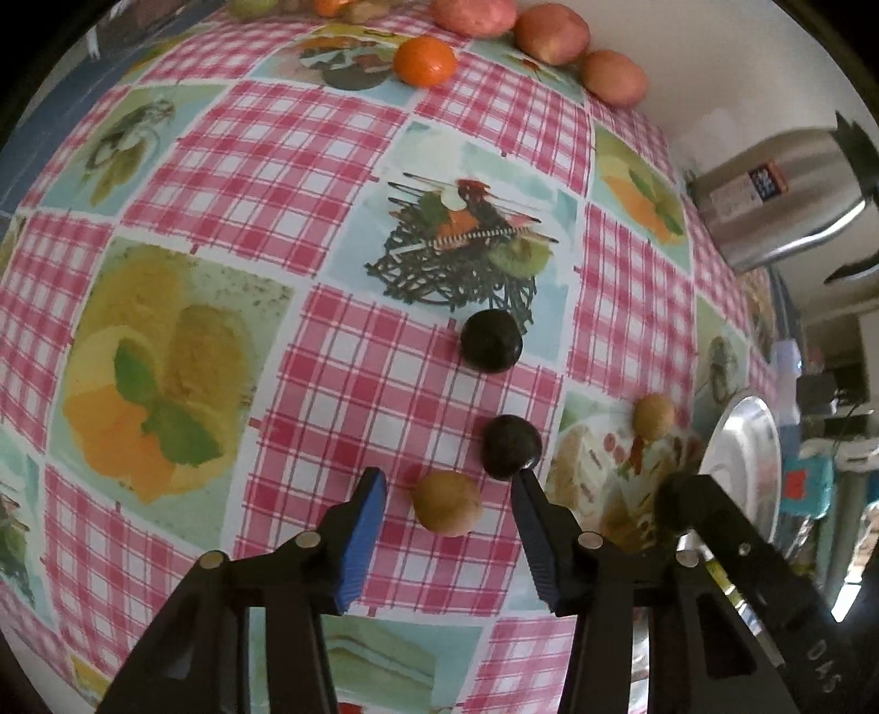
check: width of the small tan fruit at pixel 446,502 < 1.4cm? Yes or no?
no
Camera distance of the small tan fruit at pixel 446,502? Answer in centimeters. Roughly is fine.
12cm
